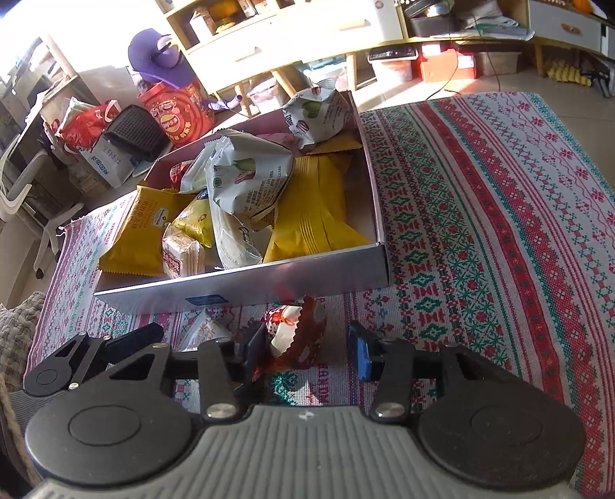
Depth to the shiny red snack near (295, 334), please. [m]
0.115 m
What's the z-distance of the point at (382, 80) from the camera (m)?
0.905 m
The point at (480, 323) further away than the point at (415, 298)? Answer yes or no.
no
What's the z-distance of the point at (341, 237) from the camera (m)?
0.162 m
How much distance separates the camera from the point at (266, 17) (m)?
0.681 m
Would you say the point at (363, 321) or the point at (386, 111) is farther from the camera?
the point at (386, 111)
